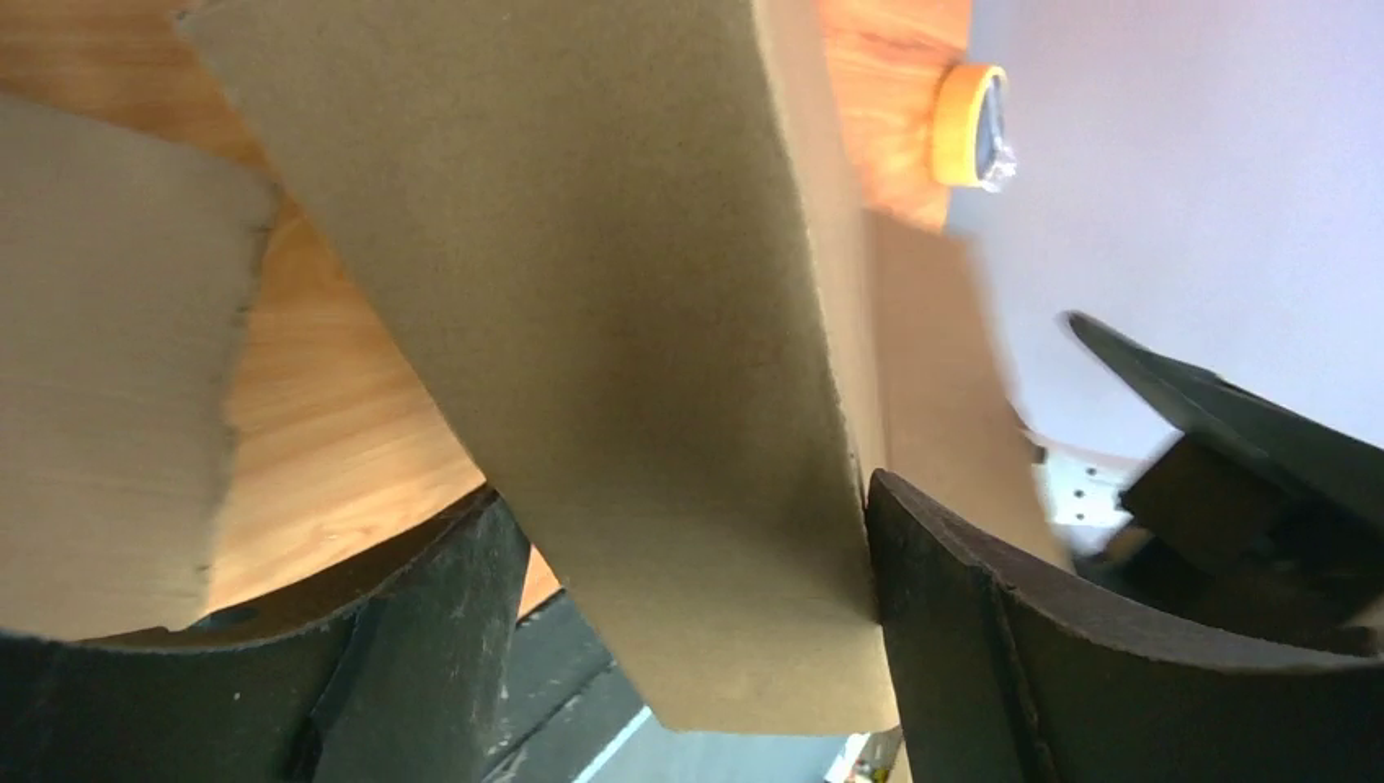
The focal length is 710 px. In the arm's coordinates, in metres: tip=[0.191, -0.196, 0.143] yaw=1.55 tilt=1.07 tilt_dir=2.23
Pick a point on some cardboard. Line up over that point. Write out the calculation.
Cardboard: at (136, 216)
Going straight down, the gripper lands at: (341, 371)
Error right in the image ≈ -0.054 m
Error up in the image ≈ 0.052 m
Image right, in the arm's axes = (cos(yaw), sin(yaw)) = (cos(1.55), sin(1.55)) = (0.021, 1.000)
Image up, in the arm's axes = (-sin(yaw), cos(yaw)) = (-1.000, 0.021)
Move = error right × image right + error up × image up = -0.054 × (0.021, 1.000) + 0.052 × (-1.000, 0.021) = (-0.053, -0.053) m
Goal = tip + move = (0.191, -0.196) + (-0.053, -0.053) = (0.138, -0.249) m
Length of the move = √((-0.053)² + (-0.053)²) = 0.075 m
Lined up already (within 0.02 m)? 0.075 ≥ 0.02, so no
